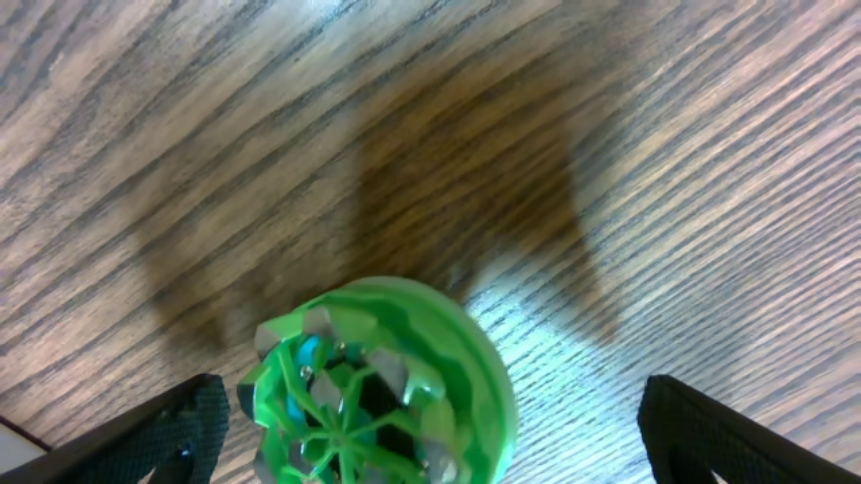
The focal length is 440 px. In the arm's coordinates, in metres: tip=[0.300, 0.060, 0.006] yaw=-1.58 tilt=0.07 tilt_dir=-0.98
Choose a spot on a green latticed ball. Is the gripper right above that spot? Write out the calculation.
Green latticed ball: pixel (385, 383)
Going straight down, the gripper lands at: (422, 354)
Error right in the picture ≈ -0.008 m
Error up in the picture ≈ 0.017 m (measured parallel to the ground, though from here the point appears below the landing spot)
Picture right, in the arm's axes = (cos(yaw), sin(yaw)) = (cos(-1.58), sin(-1.58)) = (-0.009, -1.000)
Picture up, in the arm's axes = (-sin(yaw), cos(yaw)) = (1.000, -0.009)
Move = error right × picture right + error up × picture up = -0.008 × (-0.009, -1.000) + 0.017 × (1.000, -0.009) = (0.017, 0.008) m
New position = tip + move = (0.300, 0.060) + (0.017, 0.008) = (0.317, 0.068) m
Length of the move = √(0.017² + 0.008²) = 0.019 m
Lined up (within 0.02 m)? 0.019 < 0.02, so yes
